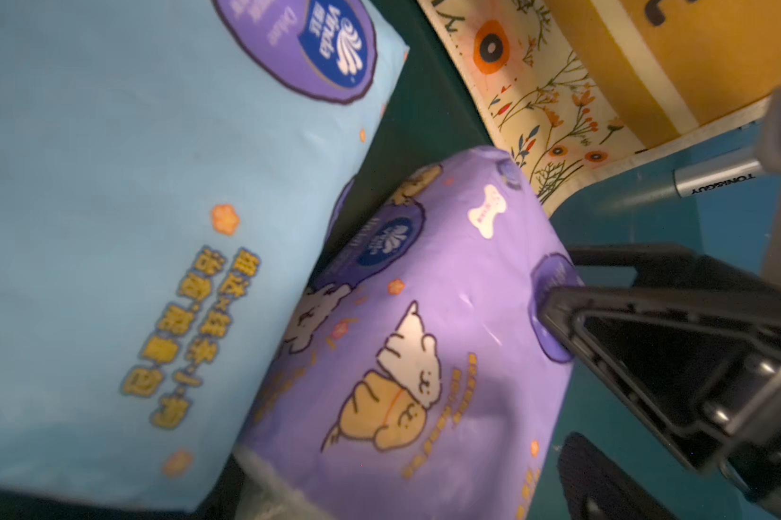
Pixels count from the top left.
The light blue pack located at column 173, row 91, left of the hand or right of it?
left
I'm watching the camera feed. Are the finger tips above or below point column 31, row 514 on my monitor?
above
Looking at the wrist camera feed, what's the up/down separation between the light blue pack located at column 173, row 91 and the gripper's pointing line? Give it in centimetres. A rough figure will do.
up 9
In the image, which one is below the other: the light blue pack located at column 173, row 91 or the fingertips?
the fingertips
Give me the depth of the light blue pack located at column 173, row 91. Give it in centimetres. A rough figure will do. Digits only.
6
